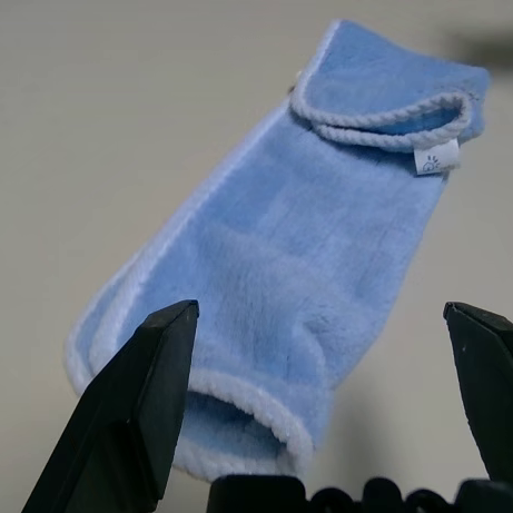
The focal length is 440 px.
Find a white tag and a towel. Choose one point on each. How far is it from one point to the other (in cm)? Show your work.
White tag: at (440, 158), depth: about 22.1 cm
Towel: at (292, 247), depth: about 20.2 cm
Gap across the image: about 8.8 cm
Depth gap = 22.1 - 20.2 = 1.9 cm
Distance = sqrt(gap across the image^2 + depth gap^2) = sqrt(8.8^2 + 1.9^2) = 9.0 cm
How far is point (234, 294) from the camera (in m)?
0.18
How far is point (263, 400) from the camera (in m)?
0.14
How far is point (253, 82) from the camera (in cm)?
29.3
